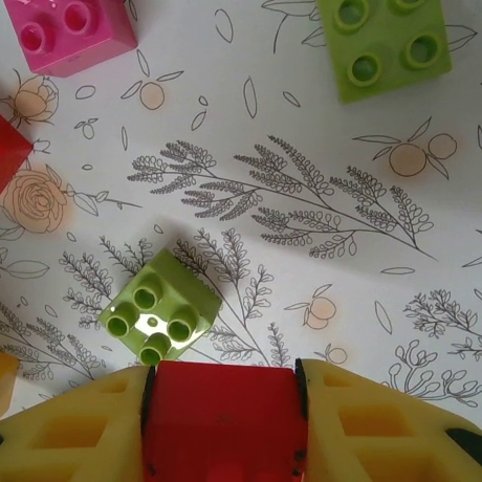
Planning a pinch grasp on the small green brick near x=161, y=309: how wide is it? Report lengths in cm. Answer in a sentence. The real-world width of the small green brick near x=161, y=309 is close to 3.6cm.
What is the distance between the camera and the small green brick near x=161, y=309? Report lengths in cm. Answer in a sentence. From the viewpoint of this photo, the small green brick near x=161, y=309 is 14.3cm away.
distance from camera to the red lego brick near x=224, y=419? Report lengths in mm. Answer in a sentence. The red lego brick near x=224, y=419 lies at roughly 77mm from the camera.
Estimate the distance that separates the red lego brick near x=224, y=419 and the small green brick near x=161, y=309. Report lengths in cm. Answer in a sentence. The red lego brick near x=224, y=419 and the small green brick near x=161, y=309 sit about 7.0cm from each other.
